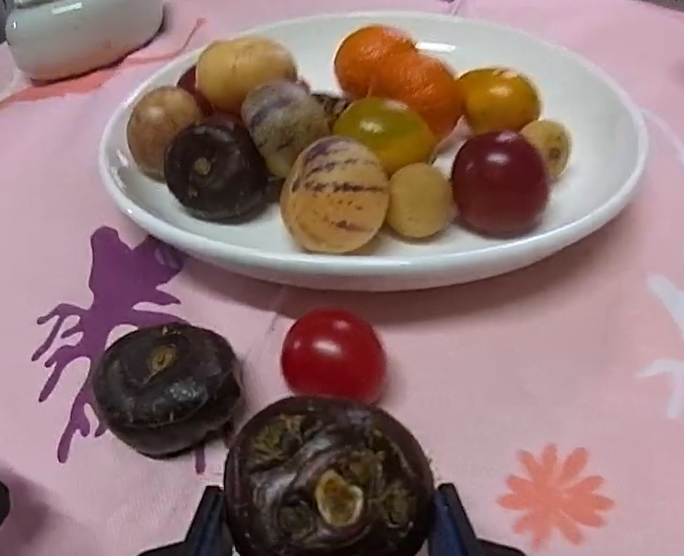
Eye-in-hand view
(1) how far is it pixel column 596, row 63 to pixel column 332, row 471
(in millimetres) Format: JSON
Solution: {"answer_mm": 357}
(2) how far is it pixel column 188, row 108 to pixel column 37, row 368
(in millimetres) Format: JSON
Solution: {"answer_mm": 129}
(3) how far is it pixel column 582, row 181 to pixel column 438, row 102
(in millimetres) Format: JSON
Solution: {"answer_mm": 73}
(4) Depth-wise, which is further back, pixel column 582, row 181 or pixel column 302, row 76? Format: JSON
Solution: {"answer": "pixel column 302, row 76"}
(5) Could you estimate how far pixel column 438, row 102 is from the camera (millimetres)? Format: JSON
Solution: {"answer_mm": 237}
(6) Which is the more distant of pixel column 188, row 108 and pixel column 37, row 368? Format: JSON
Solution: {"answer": "pixel column 188, row 108"}
